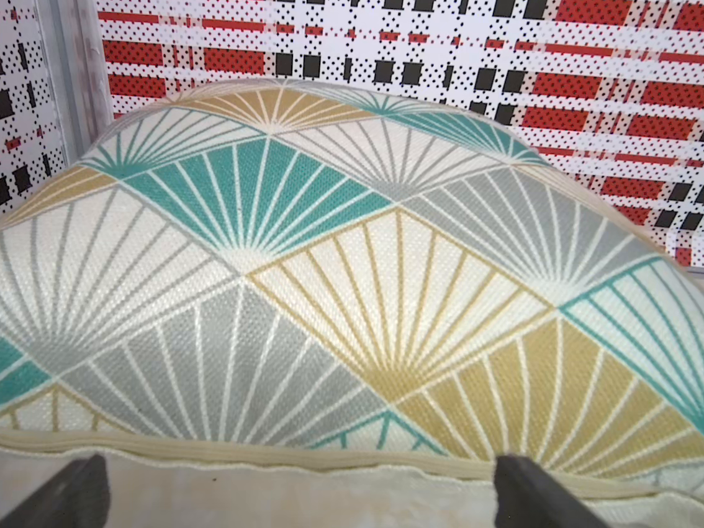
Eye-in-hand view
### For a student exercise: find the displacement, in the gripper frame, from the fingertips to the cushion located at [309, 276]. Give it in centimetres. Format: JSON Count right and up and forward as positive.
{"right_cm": 0.5, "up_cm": 0.2, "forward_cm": 7.9}

